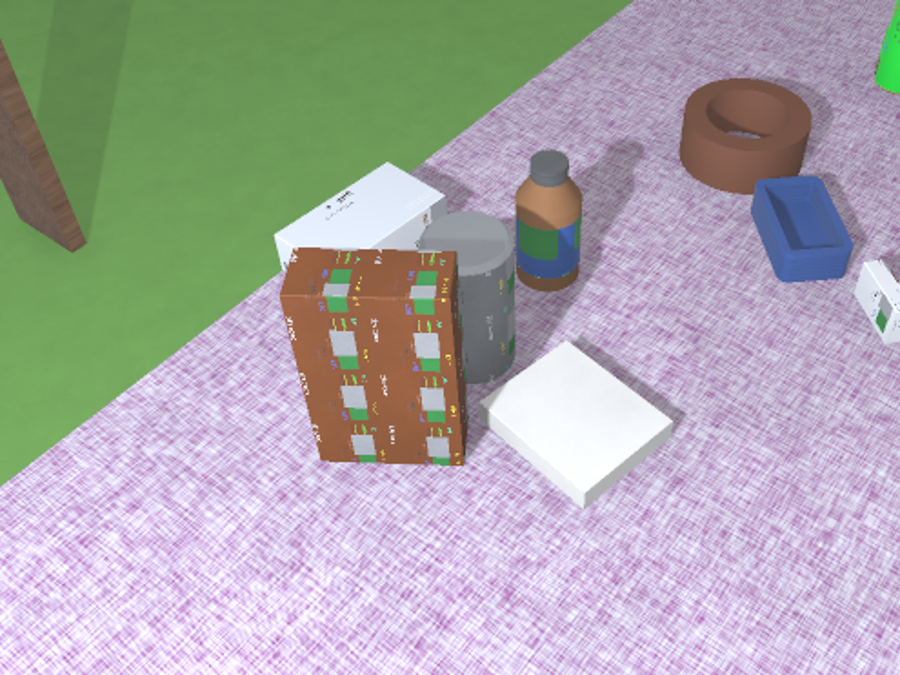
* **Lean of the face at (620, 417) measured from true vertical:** 90 deg
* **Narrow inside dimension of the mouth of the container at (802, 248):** 4.6 centimeters
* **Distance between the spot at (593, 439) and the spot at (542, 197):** 19.4 centimeters
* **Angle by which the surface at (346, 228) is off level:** 0 deg
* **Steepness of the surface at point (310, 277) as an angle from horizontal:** 0 deg
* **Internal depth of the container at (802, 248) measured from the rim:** 2.4 centimeters
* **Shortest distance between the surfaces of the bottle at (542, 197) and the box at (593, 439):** 7.3 centimeters
